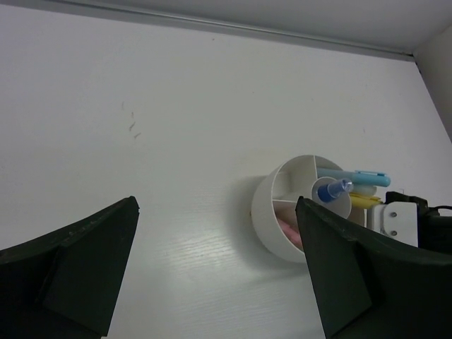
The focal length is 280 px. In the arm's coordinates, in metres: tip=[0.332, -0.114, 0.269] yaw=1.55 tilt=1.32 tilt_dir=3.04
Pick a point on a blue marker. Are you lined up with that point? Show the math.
Blue marker: at (358, 176)
Where the gripper would land, going straight down: (162, 262)
Gap right in the image ≈ 0.241 m
Gap up in the image ≈ 0.105 m
Image right, in the arm's axes = (cos(yaw), sin(yaw)) = (cos(1.55), sin(1.55)) = (0.021, 1.000)
Image up, in the arm's axes = (-sin(yaw), cos(yaw)) = (-1.000, 0.021)
Move = gap right × image right + gap up × image up = 0.241 × (0.021, 1.000) + 0.105 × (-1.000, 0.021) = (-0.100, 0.243) m
Target = tip + move = (0.332, -0.114) + (-0.100, 0.243) = (0.232, 0.129) m
Length of the move = √((-0.100)² + 0.243²) = 0.263 m
Lined up (within 0.02 m)? 0.263 ≥ 0.02, so no
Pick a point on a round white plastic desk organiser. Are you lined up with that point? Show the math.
Round white plastic desk organiser: at (294, 179)
Where the gripper would land, going straight down: (162, 262)
Gap right in the image ≈ 0.186 m
Gap up in the image ≈ 0.124 m
Image right, in the arm's axes = (cos(yaw), sin(yaw)) = (cos(1.55), sin(1.55)) = (0.021, 1.000)
Image up, in the arm's axes = (-sin(yaw), cos(yaw)) = (-1.000, 0.021)
Move = gap right × image right + gap up × image up = 0.186 × (0.021, 1.000) + 0.124 × (-1.000, 0.021) = (-0.120, 0.189) m
Target = tip + move = (0.332, -0.114) + (-0.120, 0.189) = (0.212, 0.075) m
Length of the move = √((-0.120)² + 0.189²) = 0.224 m
Lined up (within 0.02 m)? 0.224 ≥ 0.02, so no
